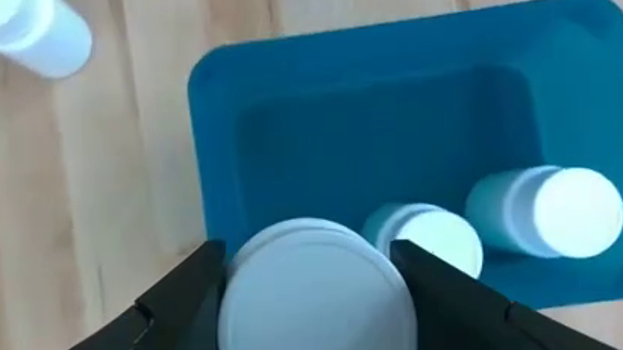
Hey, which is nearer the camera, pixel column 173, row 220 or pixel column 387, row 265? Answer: Pixel column 387, row 265.
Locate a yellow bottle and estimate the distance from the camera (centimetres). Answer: Not in this picture.
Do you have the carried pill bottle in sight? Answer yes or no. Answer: Yes.
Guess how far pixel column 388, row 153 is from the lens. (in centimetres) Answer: 27.1 cm.
